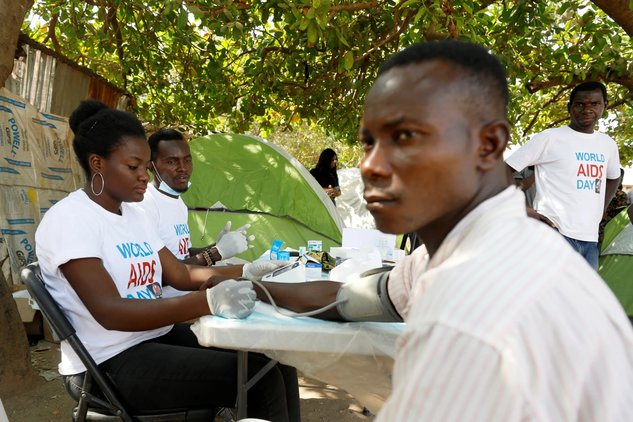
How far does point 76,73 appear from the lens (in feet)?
12.9

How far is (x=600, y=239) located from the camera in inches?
140

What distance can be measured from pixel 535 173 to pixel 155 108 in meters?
4.30

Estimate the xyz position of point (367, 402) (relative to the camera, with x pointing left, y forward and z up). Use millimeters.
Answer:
(-139, 1197, -524)

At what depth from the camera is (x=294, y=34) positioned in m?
3.84

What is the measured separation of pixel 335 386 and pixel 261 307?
1.07ft

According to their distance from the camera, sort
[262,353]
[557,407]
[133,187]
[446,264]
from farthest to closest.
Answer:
[133,187], [262,353], [446,264], [557,407]

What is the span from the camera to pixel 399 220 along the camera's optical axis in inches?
26.5

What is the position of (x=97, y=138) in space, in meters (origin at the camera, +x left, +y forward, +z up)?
(0.79, 1.59, 0.26)

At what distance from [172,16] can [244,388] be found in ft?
8.78

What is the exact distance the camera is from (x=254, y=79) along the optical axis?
4.16 m

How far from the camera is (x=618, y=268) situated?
11.3 feet

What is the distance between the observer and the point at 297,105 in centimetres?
482

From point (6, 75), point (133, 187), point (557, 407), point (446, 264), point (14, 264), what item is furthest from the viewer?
point (14, 264)

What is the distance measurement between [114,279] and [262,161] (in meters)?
2.81

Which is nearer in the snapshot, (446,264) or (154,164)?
(446,264)

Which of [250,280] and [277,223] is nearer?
[250,280]

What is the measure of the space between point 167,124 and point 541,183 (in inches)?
170

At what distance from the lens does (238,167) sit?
412 cm

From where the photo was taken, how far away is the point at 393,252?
2521 millimetres

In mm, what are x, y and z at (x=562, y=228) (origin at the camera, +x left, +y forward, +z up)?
(-1503, 2660, -104)

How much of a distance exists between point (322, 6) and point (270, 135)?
1282 centimetres

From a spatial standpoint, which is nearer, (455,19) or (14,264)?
(455,19)
